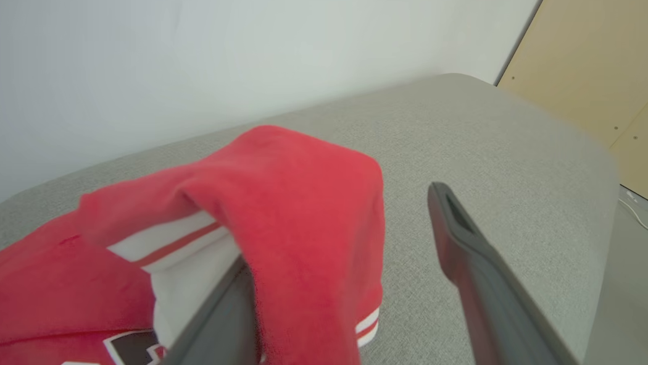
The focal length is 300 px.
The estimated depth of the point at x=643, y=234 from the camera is 0.998 m.
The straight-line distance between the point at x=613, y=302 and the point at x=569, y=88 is 0.738 m.
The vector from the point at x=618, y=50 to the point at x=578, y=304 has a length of 1.119 m.
